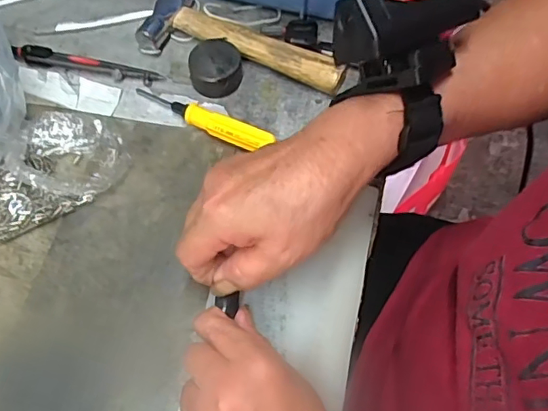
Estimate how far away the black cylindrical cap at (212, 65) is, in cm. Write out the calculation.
Opposite edges: (215, 38), (215, 99)
Real size parallel to the image plane ≈ 4.5 cm
Apparent size = 99 - 38 = 61 px
Focal length ≈ 520 px
Distance from the camera = focal length · real size / apparent size = 520 · 4.5 / 61 = 38.4 cm
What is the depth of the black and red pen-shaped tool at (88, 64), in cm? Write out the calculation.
Opposite edges: (12, 51), (165, 78)
Real size parallel to the image plane ≈ 12.0 cm
Apparent size = √((165 - 12)² + (78 - 51)²) = 155 px
Distance from the camera = focal length · real size / apparent size = 520 · 12.0 / 155 = 40.3 cm
